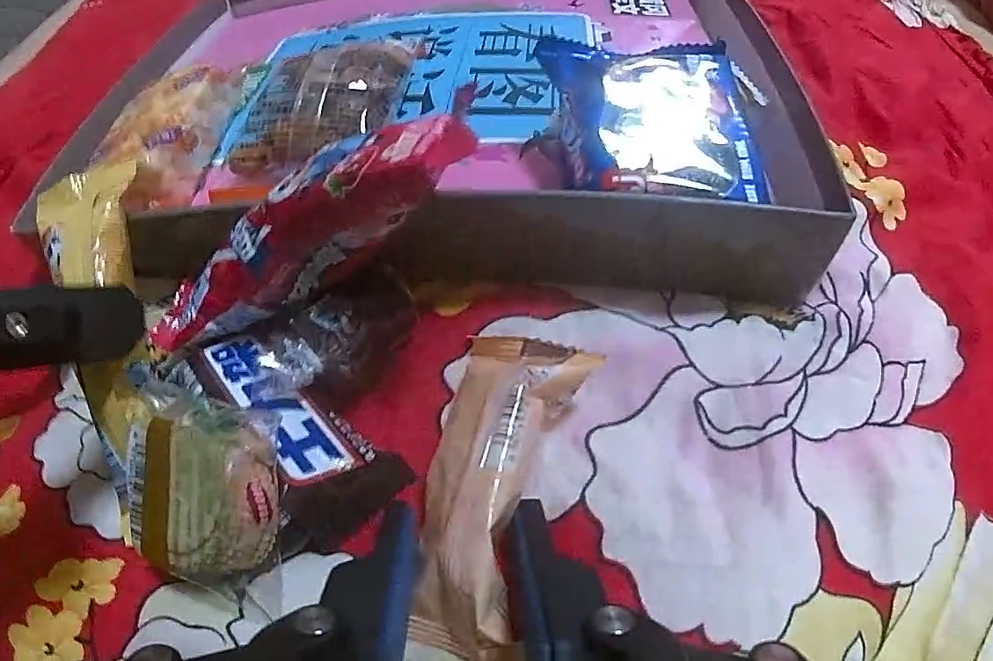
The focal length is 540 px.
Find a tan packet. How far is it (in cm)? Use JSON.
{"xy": [518, 384], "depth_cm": 11.7}
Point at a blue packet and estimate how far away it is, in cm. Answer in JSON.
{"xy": [650, 122], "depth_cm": 13.4}
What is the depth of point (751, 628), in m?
0.10
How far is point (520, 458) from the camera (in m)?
0.11
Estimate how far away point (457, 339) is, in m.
0.15
